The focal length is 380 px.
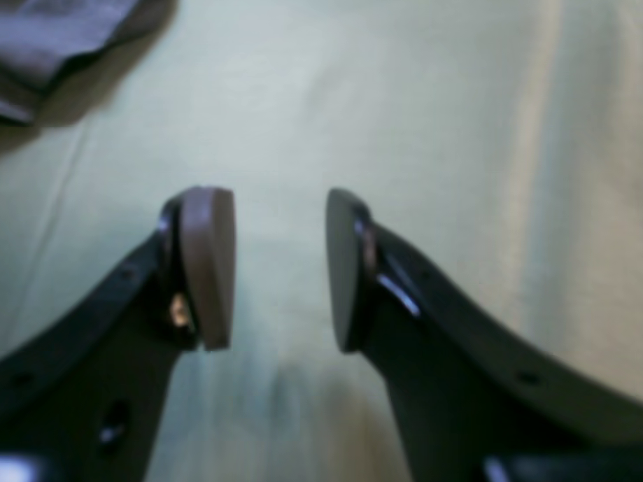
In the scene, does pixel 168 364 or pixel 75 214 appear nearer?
pixel 168 364

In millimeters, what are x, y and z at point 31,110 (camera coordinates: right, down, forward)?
(-190, -86, 231)

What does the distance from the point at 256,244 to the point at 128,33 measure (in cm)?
17.1

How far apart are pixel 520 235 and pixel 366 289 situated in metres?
0.12

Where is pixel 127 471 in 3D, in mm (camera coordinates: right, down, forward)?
(-37, 44, 68)

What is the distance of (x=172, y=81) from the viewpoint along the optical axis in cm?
22.5

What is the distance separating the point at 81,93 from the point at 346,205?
8.92 inches

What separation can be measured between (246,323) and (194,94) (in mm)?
138

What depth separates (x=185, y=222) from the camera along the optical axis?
83 mm

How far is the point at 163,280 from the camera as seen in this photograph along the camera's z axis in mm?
82

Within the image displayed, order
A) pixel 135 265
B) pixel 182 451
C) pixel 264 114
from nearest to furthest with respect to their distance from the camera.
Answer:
pixel 135 265, pixel 182 451, pixel 264 114

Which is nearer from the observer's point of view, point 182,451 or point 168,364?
point 168,364

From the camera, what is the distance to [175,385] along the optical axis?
17.9 centimetres

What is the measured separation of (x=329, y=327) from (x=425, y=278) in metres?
0.10

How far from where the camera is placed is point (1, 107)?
222 mm

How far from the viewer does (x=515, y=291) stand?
17.0 cm

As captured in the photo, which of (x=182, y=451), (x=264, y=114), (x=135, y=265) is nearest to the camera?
(x=135, y=265)

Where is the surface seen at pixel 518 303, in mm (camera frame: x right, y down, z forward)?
(81, 26, 168)

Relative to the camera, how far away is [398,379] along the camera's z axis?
8.3 cm

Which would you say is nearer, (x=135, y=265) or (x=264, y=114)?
(x=135, y=265)

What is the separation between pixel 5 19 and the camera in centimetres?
22.3

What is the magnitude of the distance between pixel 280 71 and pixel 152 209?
0.11m

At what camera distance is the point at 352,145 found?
19.9cm
